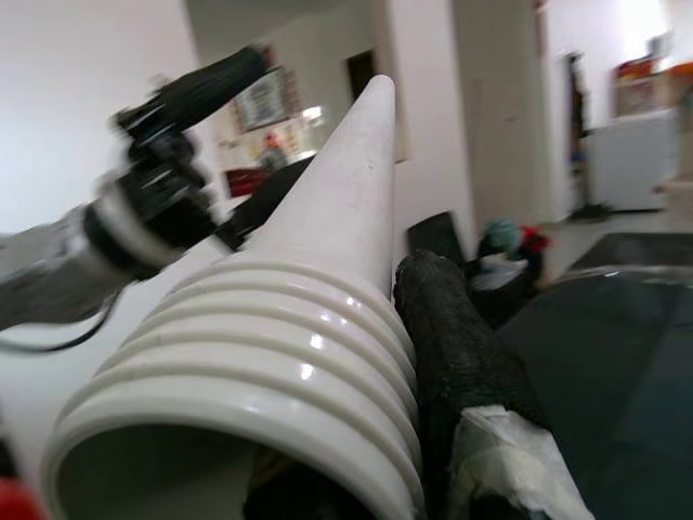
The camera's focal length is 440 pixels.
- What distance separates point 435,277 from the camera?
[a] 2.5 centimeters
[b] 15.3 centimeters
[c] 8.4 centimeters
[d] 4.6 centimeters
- [c] 8.4 centimeters
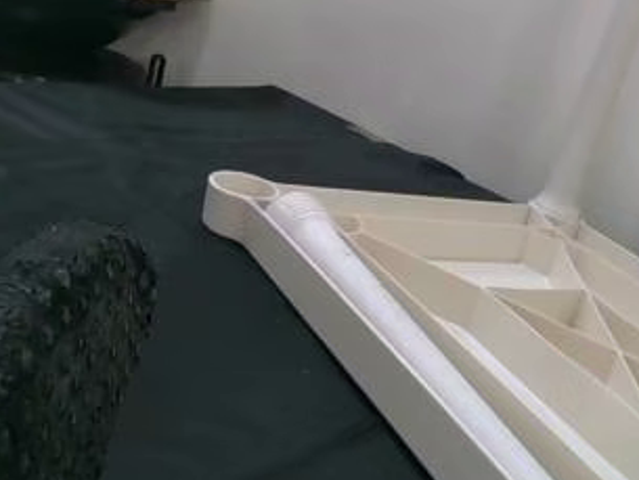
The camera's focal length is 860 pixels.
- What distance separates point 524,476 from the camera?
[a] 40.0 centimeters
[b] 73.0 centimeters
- [a] 40.0 centimeters
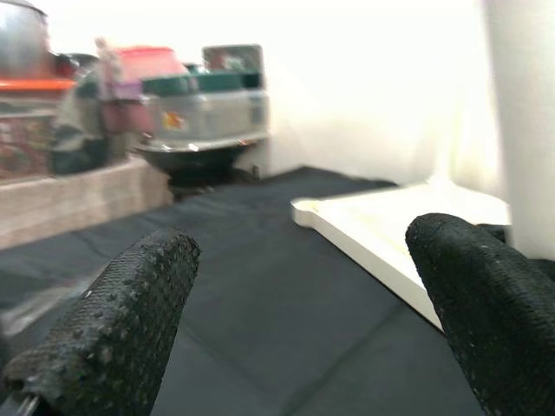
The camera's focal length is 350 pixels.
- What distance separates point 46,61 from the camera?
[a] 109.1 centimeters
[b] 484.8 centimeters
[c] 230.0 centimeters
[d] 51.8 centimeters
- [a] 109.1 centimeters
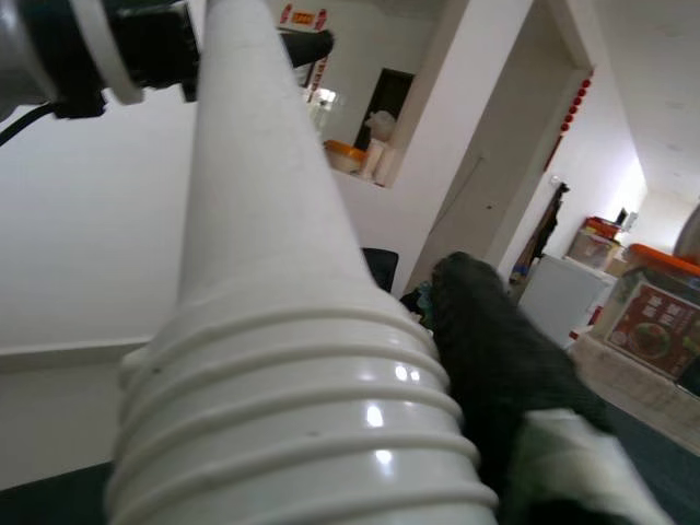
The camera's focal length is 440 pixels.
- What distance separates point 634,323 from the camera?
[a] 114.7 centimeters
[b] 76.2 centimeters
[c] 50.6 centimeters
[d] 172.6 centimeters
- [a] 114.7 centimeters
